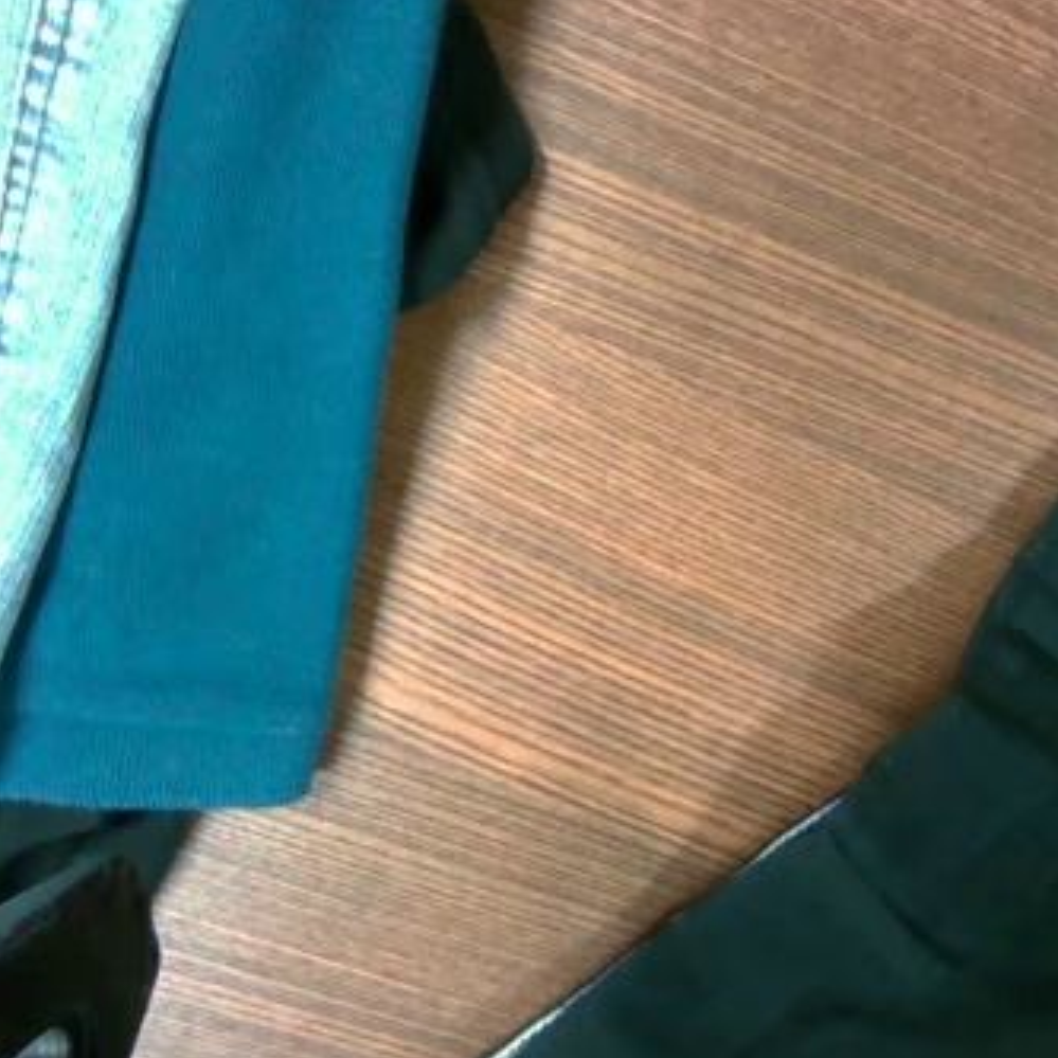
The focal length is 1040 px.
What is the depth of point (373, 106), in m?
0.184
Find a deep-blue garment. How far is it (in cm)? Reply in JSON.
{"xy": [160, 703], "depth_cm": 20.8}
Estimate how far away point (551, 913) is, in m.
0.242
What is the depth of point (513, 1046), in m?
0.244
